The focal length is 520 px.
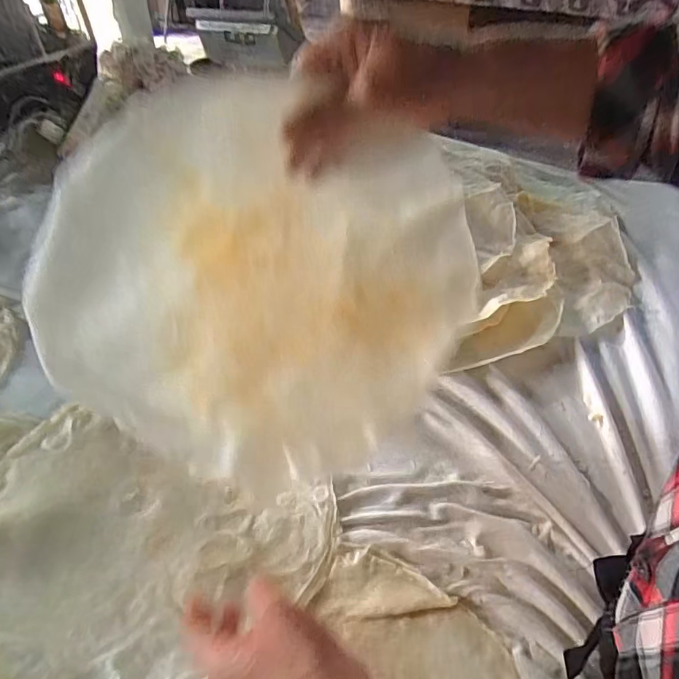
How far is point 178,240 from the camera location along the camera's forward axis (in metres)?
0.356

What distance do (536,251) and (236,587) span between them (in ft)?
2.017

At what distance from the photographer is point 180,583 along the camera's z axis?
1.518 feet

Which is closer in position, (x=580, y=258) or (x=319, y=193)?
(x=319, y=193)

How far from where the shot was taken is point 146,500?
52.4cm

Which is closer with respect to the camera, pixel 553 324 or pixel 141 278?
pixel 141 278

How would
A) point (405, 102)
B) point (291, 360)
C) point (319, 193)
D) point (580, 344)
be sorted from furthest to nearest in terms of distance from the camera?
point (580, 344)
point (291, 360)
point (319, 193)
point (405, 102)

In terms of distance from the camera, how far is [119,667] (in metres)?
0.416

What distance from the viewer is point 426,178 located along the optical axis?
1.313ft

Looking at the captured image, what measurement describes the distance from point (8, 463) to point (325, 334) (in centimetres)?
36.7

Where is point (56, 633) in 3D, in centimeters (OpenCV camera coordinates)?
(-23.3, 24.4, 43.5)

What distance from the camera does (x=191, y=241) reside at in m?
0.361

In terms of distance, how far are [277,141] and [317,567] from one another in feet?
1.194

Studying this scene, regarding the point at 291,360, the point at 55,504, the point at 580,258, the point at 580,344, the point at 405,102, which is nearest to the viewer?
the point at 405,102

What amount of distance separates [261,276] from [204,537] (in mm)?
263

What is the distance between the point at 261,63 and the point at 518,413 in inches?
39.92

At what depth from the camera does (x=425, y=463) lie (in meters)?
0.548

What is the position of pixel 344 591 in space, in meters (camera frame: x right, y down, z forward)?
(0.005, 0.231, 0.462)

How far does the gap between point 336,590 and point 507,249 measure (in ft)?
1.815

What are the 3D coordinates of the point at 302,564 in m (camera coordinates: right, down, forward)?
(-0.033, 0.209, 0.472)

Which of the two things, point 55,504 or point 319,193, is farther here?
point 55,504

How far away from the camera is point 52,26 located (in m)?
2.296

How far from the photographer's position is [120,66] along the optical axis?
1139mm
